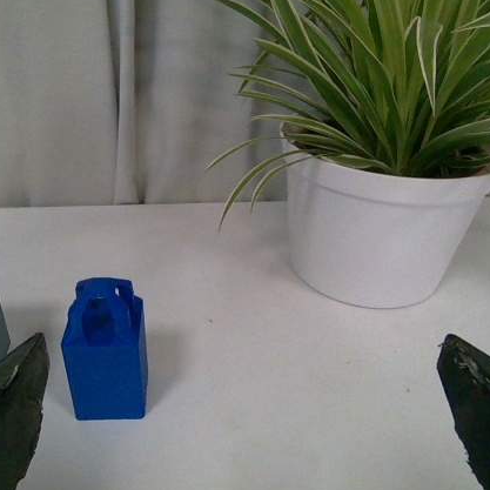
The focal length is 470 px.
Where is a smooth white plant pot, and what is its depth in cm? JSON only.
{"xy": [383, 234], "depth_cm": 36.3}
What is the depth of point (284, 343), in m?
0.38
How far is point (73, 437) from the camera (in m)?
0.30
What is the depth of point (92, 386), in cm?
29.3
